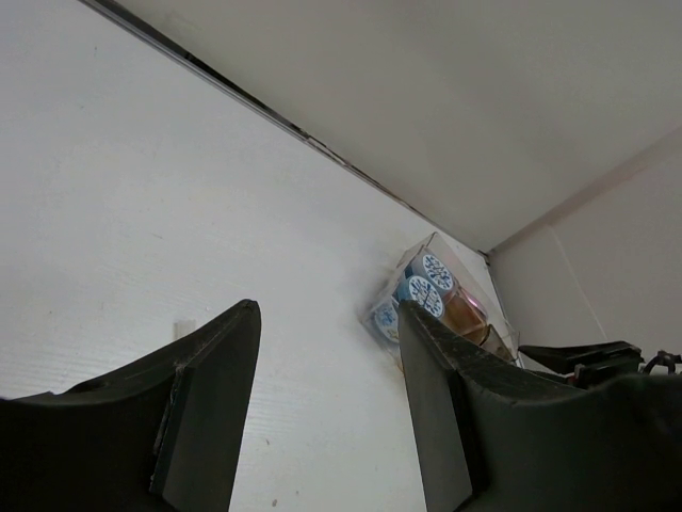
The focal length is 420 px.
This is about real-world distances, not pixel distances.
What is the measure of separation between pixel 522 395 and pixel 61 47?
0.525 m

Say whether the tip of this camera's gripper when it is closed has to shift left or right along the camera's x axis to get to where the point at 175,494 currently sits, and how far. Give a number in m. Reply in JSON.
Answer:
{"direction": "left", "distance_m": 0.025}

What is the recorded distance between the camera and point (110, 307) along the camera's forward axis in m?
0.317

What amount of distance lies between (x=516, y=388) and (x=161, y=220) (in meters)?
0.386

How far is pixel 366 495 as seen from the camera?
0.396 meters

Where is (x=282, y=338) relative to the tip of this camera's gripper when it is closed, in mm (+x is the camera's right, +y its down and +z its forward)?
(-56, 61, 273)

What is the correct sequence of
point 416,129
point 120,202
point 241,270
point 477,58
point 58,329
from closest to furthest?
1. point 58,329
2. point 120,202
3. point 241,270
4. point 477,58
5. point 416,129

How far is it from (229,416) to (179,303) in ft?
0.906

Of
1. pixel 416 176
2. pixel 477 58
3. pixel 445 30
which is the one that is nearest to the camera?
pixel 445 30

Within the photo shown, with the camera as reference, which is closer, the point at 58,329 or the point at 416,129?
the point at 58,329

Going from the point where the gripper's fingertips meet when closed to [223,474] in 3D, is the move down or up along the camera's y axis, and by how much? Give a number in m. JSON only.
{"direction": "down", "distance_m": 0.037}

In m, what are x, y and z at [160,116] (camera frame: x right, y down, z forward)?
(-0.205, -0.162, 0.463)

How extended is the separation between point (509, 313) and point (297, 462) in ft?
2.305

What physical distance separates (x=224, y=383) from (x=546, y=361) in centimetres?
48.1

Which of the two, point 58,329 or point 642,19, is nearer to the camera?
point 58,329

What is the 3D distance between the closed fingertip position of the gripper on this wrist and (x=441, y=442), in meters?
0.074

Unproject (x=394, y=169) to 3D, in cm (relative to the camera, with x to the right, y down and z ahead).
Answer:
(9.5, -17.4, 78.0)

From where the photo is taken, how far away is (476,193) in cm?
84.9

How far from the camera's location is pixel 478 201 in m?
0.867

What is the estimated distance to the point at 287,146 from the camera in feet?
2.033

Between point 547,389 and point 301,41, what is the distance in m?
0.614

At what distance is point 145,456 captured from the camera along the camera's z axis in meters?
0.065

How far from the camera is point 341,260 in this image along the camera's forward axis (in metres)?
0.568

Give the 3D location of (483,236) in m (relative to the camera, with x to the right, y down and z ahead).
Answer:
(0.322, -0.060, 0.962)

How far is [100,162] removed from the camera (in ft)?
1.240

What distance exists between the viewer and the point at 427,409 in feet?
0.318

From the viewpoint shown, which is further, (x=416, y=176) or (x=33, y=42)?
(x=416, y=176)
